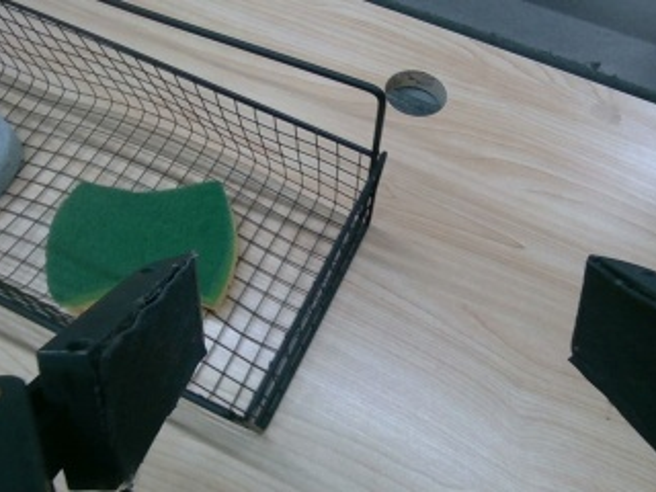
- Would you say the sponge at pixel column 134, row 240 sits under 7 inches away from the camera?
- No
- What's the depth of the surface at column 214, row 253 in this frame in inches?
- 10.1 inches
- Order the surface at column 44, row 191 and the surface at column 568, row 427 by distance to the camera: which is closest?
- The surface at column 568, row 427
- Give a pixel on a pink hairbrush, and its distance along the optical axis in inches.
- Pink hairbrush not visible
